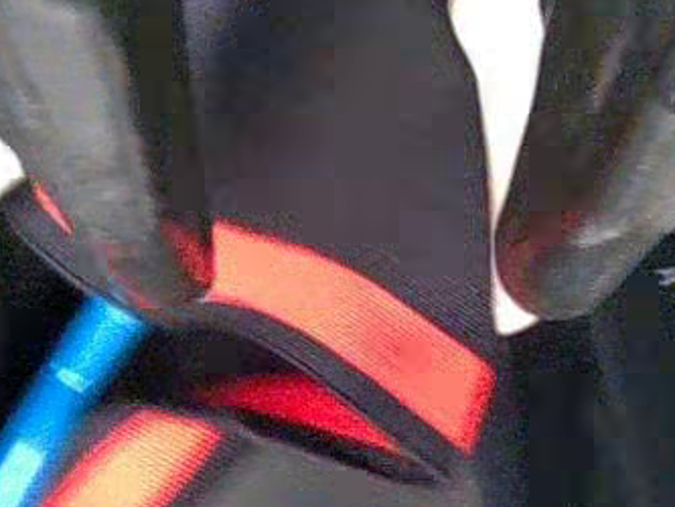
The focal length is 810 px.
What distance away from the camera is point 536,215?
8.9 cm

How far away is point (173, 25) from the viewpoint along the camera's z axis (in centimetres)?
7.4

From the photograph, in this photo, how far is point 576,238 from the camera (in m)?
0.082

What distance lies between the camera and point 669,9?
0.208 ft

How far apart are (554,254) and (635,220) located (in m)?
0.013

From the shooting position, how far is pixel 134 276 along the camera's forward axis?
88 millimetres

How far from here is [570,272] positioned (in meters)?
0.088

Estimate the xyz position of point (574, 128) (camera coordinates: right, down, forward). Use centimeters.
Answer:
(2.2, -1.2, 7.8)

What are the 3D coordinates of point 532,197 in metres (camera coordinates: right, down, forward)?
(0.021, -0.006, 0.090)

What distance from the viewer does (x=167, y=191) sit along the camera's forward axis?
0.079 meters

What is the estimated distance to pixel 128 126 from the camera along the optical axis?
0.224 feet

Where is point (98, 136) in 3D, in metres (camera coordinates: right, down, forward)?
(-0.020, -0.009, 0.068)

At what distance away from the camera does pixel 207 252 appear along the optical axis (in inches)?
3.85
